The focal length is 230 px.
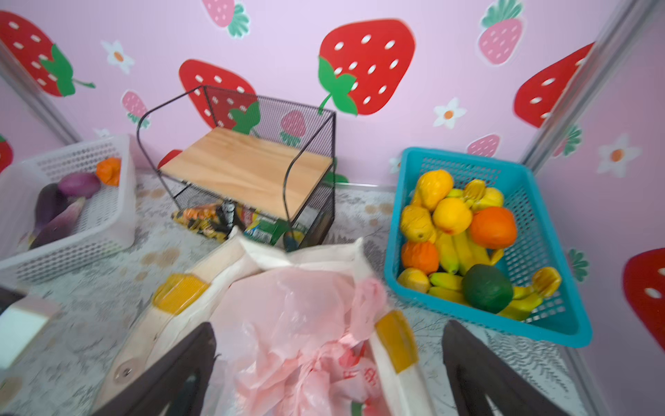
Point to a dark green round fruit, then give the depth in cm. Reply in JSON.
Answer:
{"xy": [487, 288], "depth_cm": 34.0}

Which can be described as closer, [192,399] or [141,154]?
[192,399]

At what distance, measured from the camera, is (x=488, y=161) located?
1.697ft

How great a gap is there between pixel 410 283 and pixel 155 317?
0.350m

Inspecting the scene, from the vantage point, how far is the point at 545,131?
1.574 feet

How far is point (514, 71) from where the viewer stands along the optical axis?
0.429 metres

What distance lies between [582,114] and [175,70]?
0.822m

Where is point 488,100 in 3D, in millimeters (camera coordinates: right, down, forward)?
(322, -193, 468)

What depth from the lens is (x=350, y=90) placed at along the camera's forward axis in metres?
0.492

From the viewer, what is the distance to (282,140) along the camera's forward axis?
23.51 inches

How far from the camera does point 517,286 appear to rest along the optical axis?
39.1 centimetres

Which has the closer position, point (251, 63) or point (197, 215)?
point (197, 215)

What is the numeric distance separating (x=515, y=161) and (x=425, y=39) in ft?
1.152

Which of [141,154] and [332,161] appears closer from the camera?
[332,161]

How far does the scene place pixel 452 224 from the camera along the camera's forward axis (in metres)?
0.439

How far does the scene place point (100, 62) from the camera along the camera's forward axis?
1.713ft

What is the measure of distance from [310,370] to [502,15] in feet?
1.807

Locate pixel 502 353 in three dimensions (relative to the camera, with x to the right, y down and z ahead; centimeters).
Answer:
(27.7, 22.5, 37.1)
